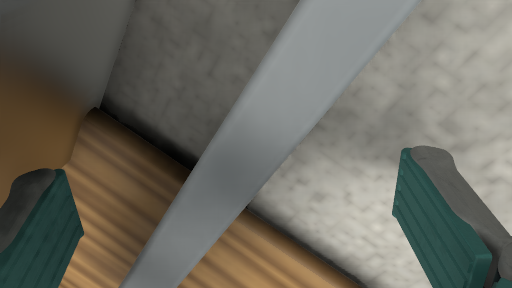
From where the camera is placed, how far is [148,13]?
0.160 metres

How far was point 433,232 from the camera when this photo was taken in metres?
0.111

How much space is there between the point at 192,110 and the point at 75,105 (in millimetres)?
44

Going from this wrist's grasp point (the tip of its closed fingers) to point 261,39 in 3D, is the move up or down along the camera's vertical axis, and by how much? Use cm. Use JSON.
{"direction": "up", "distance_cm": 4.9}

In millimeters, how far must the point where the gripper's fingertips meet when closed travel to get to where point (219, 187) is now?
42

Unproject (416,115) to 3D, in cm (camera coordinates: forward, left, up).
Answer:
(14.6, -5.2, 0.9)

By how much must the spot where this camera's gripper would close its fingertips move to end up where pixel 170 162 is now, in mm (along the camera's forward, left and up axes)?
(54, 31, 6)

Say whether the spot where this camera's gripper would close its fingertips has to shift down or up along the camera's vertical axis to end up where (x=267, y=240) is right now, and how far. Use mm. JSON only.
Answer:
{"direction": "down", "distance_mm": 27}

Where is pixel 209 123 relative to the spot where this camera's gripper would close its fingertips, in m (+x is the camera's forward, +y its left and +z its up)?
(0.044, 0.013, 0.022)

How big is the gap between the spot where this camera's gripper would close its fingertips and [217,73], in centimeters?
5.0

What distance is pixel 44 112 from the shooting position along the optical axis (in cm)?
14.8

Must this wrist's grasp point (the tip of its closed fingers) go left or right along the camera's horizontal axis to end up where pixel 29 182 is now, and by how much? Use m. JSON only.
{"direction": "left", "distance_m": 0.055}

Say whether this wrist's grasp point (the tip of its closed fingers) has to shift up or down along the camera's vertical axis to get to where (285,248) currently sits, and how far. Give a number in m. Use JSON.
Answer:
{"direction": "down", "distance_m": 0.031}

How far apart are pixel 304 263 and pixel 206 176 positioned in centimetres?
11.2

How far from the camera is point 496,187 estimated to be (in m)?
0.151

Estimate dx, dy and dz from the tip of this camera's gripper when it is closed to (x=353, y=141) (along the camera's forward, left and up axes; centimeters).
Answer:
(2.5, -4.1, 1.5)

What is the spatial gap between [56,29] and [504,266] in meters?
0.122

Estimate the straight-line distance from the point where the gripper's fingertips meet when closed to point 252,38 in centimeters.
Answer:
5.2

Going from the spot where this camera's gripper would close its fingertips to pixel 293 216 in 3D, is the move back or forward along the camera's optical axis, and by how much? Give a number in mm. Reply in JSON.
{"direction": "forward", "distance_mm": 58}

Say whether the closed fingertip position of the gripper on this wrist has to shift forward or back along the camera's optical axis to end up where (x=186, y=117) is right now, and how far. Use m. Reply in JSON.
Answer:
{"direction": "forward", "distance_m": 0.046}
